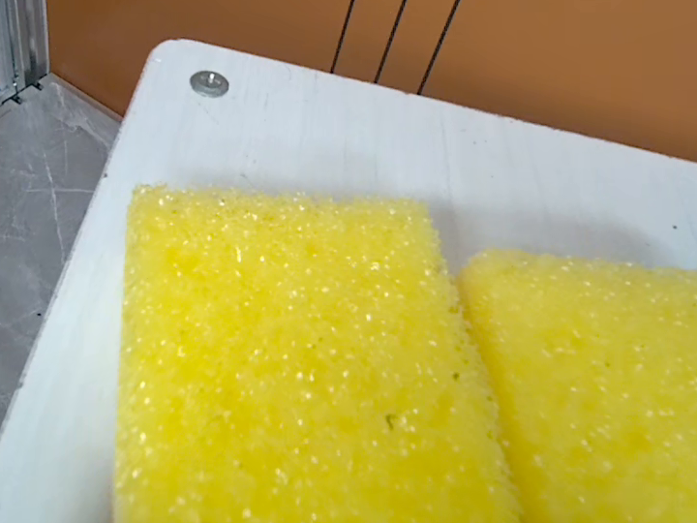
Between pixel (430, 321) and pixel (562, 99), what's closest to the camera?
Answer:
pixel (430, 321)
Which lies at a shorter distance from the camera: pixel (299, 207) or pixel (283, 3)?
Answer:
pixel (299, 207)
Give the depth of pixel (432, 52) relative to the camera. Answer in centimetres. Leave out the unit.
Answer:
48.4
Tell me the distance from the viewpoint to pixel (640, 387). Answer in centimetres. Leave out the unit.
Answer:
14.1
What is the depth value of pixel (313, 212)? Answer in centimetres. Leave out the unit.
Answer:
14.5
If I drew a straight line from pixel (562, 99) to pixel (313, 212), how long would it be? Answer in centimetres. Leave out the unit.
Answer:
36.6
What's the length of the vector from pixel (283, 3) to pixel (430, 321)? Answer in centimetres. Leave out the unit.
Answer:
43.4
